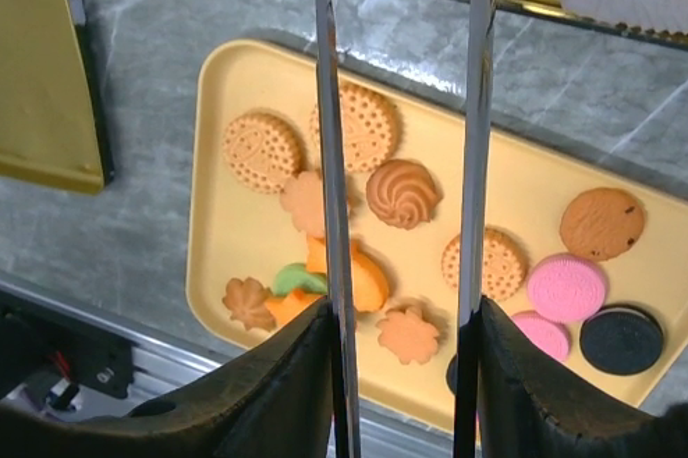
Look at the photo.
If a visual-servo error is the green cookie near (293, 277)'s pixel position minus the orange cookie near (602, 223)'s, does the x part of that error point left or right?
left
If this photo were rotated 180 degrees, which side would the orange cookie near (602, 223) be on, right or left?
left
